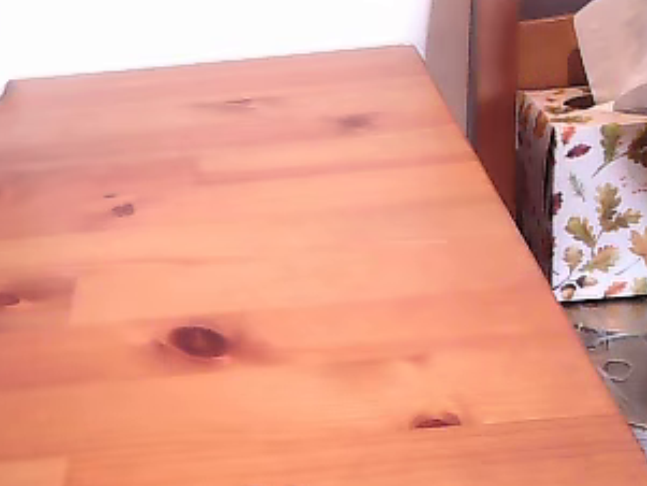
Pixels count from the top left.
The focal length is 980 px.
How far is the surface at [504, 446] from where the picture was taken?
around 0.344 metres
Which is farther away in this picture, the surface at [478, 196] or the surface at [368, 323]?
the surface at [478, 196]
How far away from the viewer does the surface at [570, 312] sit?
around 0.730 metres
What is the depth value of the surface at [506, 35]?
around 0.745 metres
how far away is the surface at [446, 383] from the camera in this shot
around 0.378 metres
How far back from the lens is the surface at [97, 459]?
around 0.348 metres
